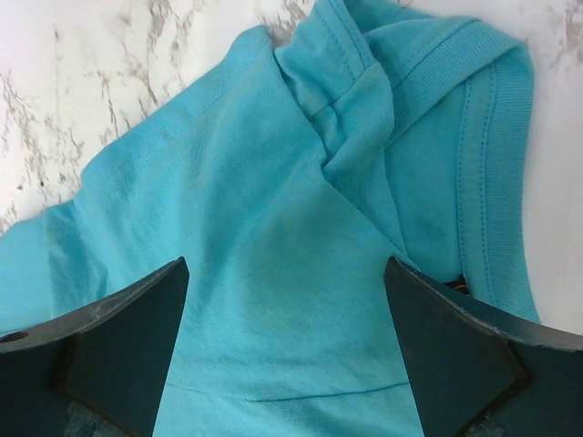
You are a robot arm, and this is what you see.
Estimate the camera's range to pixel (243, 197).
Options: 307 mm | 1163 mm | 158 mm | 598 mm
158 mm
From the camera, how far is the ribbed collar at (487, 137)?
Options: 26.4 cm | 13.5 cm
13.5 cm
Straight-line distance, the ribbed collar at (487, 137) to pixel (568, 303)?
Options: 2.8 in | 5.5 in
2.8 in
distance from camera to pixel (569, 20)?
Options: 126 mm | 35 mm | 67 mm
126 mm
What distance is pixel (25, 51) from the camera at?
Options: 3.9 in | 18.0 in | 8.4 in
8.4 in
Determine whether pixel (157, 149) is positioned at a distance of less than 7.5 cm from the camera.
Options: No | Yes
No
